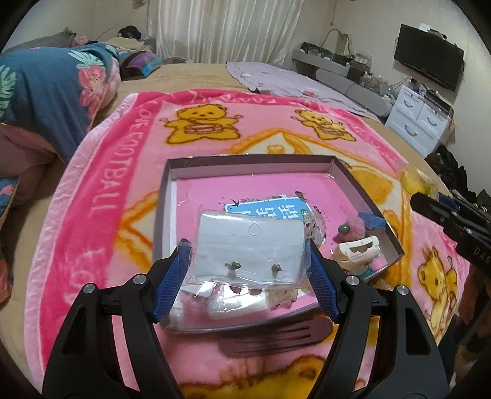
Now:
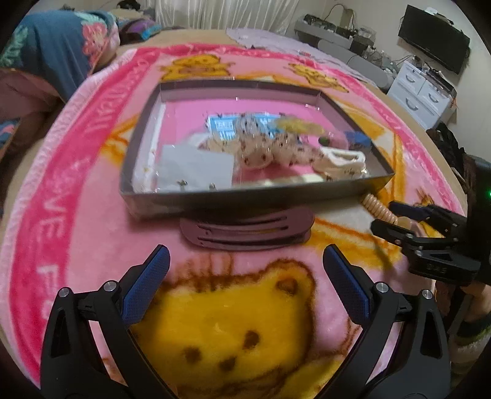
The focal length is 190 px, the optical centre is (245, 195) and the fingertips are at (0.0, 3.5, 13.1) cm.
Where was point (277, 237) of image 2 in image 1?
[301, 343]
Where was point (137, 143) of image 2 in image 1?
[159, 243]
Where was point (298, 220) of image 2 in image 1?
[319, 329]
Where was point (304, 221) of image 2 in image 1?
[324, 331]
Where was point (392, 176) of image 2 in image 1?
[401, 255]
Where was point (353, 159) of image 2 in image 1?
[368, 248]
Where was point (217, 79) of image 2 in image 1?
[228, 147]
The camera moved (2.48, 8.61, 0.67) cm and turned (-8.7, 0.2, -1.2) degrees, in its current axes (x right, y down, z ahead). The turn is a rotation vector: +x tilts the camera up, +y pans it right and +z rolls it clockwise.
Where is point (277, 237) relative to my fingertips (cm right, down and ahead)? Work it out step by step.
Same point in image 1: (301, 343)
Lens distortion: too large to triangulate
Depth ≈ 14.8 cm
Right of the camera = (x - centre x) · depth / focal length = (277 - 245) · 14.8 / 190 = 2.5 cm
Down from the camera = (y - centre y) · depth / focal length = (237 - 195) · 14.8 / 190 = 3.3 cm
From the fingertips = (right, down, depth) - fingertips = (2.5, 3.3, 14.8) - (0.0, 3.5, 13.1) = (2.5, -0.2, 1.7) cm
Between the fingers? no
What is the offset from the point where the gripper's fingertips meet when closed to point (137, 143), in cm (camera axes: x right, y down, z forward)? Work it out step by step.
Same point in image 1: (159, 243)
Lens distortion: too large to triangulate
Depth ≈ 16.6 cm
Right of the camera ≈ -11.1 cm
Down from the camera ≈ -5.3 cm
From the fingertips = (right, down, depth) - fingertips = (-11.1, -5.3, 16.6) - (0.0, 3.5, 13.1) = (-11.1, -8.8, 3.5) cm
Between the fingers? no
